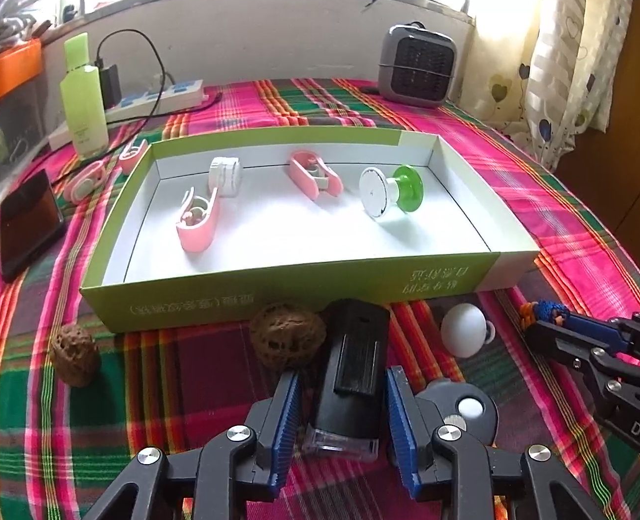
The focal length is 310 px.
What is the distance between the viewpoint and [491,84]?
1.834ft

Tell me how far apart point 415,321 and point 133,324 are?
143 mm

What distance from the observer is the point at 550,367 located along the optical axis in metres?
0.132

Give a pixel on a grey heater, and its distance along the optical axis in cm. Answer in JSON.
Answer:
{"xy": [416, 65], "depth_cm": 37.6}

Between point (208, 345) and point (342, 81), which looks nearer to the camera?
point (208, 345)

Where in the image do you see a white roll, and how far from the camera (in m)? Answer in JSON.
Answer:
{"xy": [224, 174], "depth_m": 0.194}

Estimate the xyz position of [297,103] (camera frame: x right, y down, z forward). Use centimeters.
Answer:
(-3.3, -21.4, 37.5)

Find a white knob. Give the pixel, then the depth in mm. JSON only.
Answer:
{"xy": [463, 330], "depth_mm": 125}

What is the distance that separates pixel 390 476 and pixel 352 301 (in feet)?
0.253

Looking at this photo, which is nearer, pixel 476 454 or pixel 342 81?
pixel 476 454

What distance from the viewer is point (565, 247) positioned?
0.699 ft

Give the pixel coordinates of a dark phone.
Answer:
(27, 223)

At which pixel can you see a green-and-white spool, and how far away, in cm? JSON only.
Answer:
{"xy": [392, 191], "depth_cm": 18.8}

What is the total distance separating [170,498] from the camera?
0.055m

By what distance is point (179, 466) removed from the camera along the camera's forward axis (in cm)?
6.3

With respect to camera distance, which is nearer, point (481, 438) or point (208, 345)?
point (481, 438)

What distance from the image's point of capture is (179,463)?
64mm

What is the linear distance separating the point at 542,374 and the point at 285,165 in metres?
0.235

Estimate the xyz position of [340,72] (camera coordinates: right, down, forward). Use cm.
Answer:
(3.5, -40.8, 56.9)

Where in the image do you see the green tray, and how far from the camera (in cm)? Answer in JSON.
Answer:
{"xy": [293, 283], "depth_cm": 12.8}

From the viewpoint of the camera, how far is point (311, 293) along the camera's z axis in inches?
5.34

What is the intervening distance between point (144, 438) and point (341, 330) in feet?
0.326

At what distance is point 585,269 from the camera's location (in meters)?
0.195
